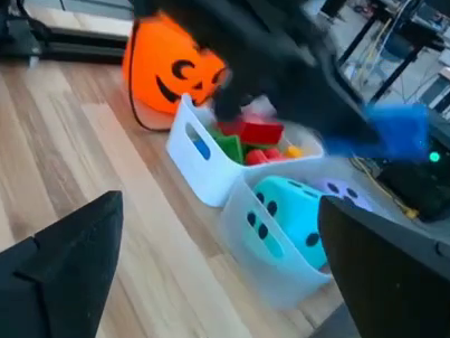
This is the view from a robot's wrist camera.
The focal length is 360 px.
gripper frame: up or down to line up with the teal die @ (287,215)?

Down

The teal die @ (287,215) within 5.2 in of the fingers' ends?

No

